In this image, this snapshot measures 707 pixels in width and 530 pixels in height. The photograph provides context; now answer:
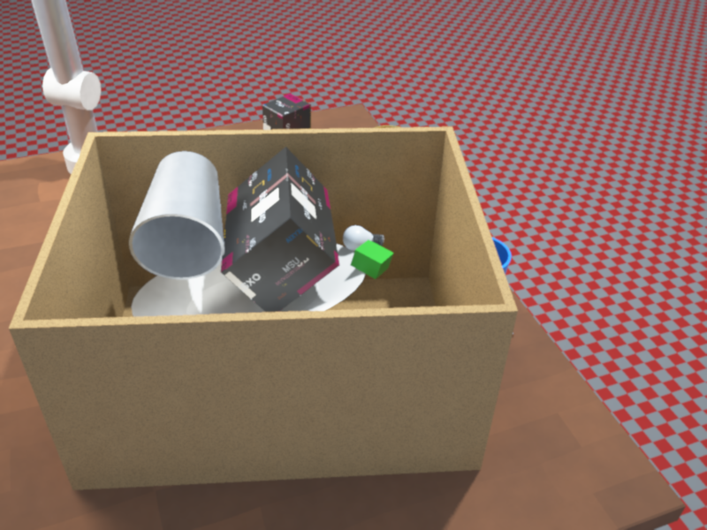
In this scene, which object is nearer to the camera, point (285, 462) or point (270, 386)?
point (270, 386)

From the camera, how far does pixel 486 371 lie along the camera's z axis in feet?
2.077

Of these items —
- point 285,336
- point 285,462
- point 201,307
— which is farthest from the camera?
point 201,307

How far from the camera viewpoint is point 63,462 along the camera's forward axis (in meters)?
0.672

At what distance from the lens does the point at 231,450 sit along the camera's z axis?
680 millimetres

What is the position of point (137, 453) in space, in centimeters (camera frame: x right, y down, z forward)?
(-20.0, 17.5, 67.2)

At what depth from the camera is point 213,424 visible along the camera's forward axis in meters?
0.652

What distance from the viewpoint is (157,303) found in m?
0.756

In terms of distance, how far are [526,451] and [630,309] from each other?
154.5cm

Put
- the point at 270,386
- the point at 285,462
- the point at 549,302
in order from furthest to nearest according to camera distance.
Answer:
1. the point at 549,302
2. the point at 285,462
3. the point at 270,386

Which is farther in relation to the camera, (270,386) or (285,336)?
(270,386)

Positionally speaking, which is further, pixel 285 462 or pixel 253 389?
pixel 285 462

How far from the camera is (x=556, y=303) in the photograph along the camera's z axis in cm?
216.4

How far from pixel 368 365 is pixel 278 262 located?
0.450 ft

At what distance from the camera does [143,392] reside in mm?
618

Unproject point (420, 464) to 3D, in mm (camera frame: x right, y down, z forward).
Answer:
(66, 196, 716)

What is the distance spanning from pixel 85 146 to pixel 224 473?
369 millimetres

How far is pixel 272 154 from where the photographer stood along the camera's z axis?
2.667 feet

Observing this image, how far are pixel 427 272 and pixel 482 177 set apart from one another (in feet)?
5.925

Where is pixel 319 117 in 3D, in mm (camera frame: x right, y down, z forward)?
(-60, -260, 1278)

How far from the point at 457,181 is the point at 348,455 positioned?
0.300 meters

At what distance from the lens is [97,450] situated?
0.664m

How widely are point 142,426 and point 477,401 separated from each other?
301mm
